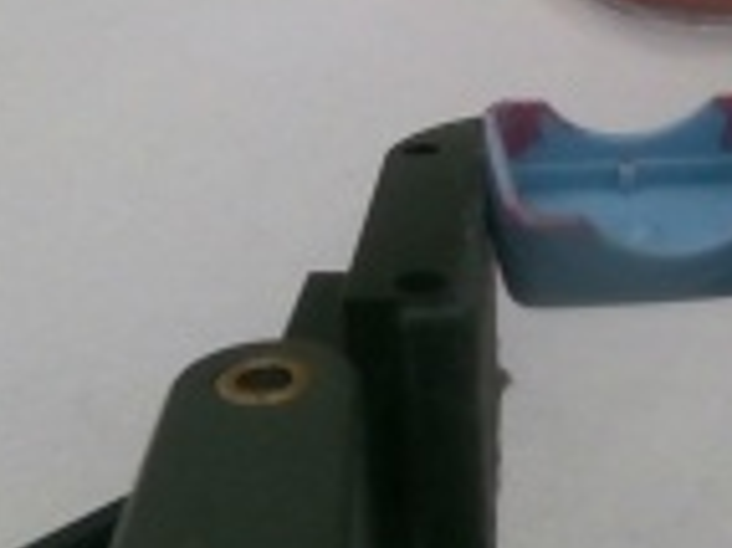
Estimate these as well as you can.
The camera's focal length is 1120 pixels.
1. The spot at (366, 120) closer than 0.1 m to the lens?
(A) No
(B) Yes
(A)
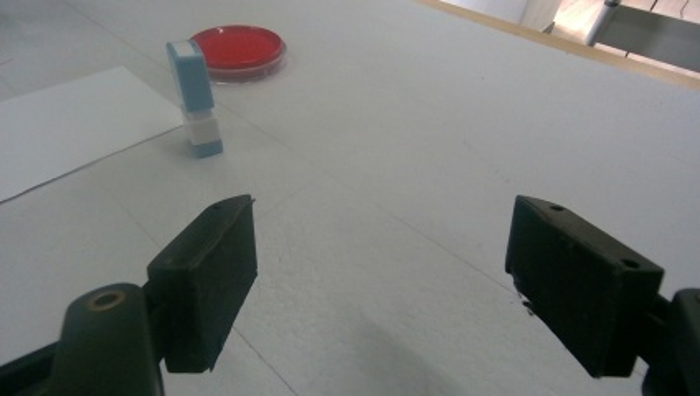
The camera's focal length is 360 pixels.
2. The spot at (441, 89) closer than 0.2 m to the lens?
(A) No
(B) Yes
(A)
